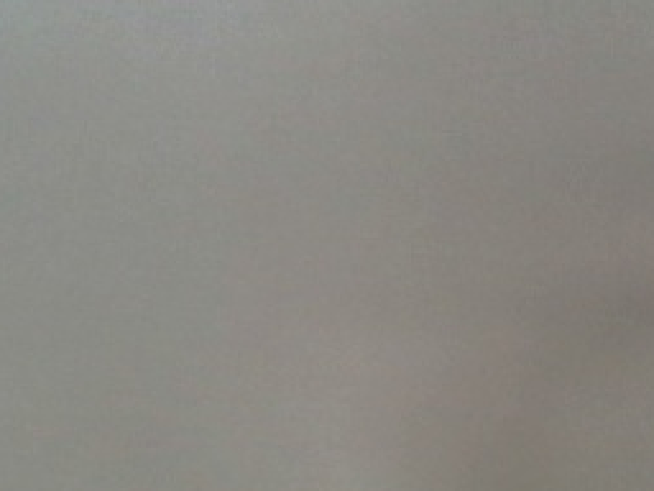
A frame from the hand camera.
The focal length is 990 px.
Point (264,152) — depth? Maybe 0.675 m.
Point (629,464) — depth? Maybe 0.693 m.
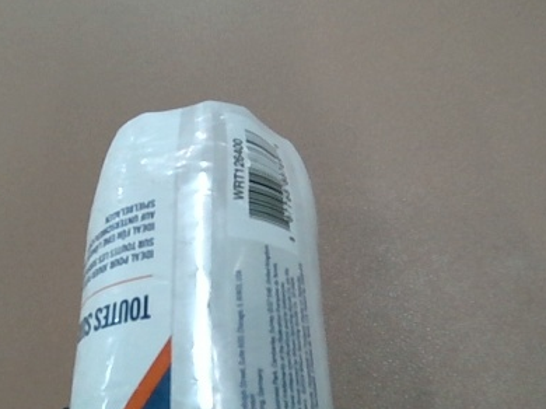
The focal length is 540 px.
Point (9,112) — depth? Maybe 0.288 m.
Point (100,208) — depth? Maybe 0.147 m.
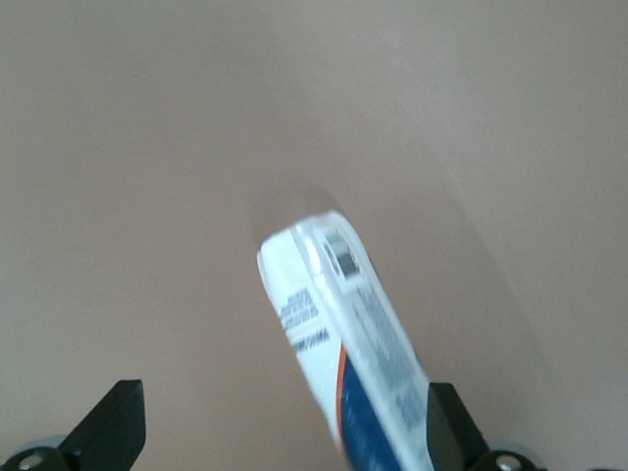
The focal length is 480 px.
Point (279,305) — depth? Maybe 0.313 m.
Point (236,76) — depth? Maybe 0.402 m.
